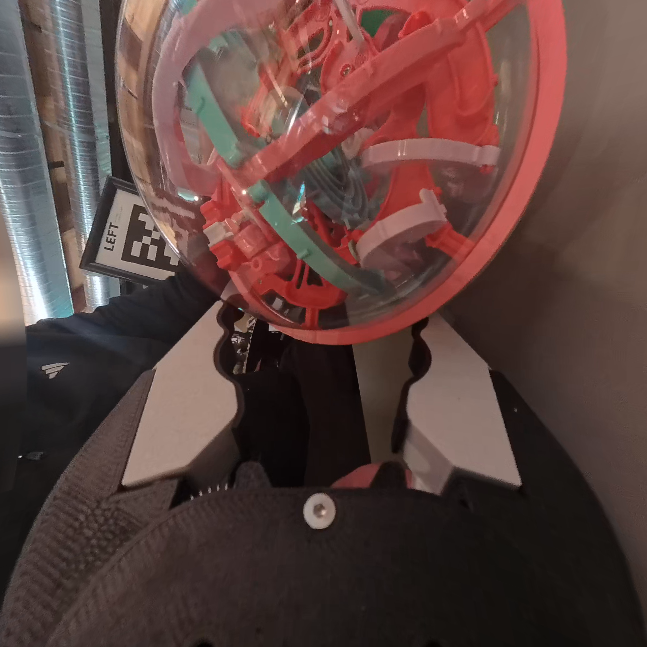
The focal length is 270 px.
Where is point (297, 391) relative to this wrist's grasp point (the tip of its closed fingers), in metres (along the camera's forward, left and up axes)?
(0.230, 0.037, -0.110)

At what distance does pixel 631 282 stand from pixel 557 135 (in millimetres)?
77

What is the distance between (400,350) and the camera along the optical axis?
18.3cm

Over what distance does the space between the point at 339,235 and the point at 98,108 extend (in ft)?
12.885

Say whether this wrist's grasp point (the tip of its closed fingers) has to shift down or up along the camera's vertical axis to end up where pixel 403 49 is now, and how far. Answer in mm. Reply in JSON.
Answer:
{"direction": "up", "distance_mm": 50}

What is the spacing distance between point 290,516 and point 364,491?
1.4cm

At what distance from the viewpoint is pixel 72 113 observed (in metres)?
2.462

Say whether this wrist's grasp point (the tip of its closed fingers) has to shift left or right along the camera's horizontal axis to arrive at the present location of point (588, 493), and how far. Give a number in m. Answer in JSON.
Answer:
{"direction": "right", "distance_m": 0.054}

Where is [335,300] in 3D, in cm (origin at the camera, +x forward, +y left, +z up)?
(9.9, -0.4, 0.8)

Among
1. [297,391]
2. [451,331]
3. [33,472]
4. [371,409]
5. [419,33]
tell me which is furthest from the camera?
[297,391]

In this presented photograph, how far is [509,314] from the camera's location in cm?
11.2

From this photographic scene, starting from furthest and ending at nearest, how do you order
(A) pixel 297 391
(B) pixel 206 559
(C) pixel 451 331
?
(A) pixel 297 391 → (C) pixel 451 331 → (B) pixel 206 559

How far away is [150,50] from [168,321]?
0.276 m

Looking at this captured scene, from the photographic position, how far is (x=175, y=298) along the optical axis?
0.310 meters

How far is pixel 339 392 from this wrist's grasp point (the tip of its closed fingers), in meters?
0.150

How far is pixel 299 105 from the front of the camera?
7.2 cm

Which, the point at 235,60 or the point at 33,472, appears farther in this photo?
the point at 33,472

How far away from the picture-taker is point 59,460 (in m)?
0.251

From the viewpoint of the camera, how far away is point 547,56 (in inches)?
2.63

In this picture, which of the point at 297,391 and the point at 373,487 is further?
the point at 297,391

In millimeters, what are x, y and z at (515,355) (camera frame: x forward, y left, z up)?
(104, -74, -12)

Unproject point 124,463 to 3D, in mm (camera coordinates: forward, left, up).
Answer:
(60, 44, -31)

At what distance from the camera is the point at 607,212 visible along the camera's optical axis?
0.288ft

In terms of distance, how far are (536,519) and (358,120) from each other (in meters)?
0.098

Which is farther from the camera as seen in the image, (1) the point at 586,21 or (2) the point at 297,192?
(1) the point at 586,21

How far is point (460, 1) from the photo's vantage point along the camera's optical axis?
0.216 feet

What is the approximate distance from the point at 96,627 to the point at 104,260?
859mm
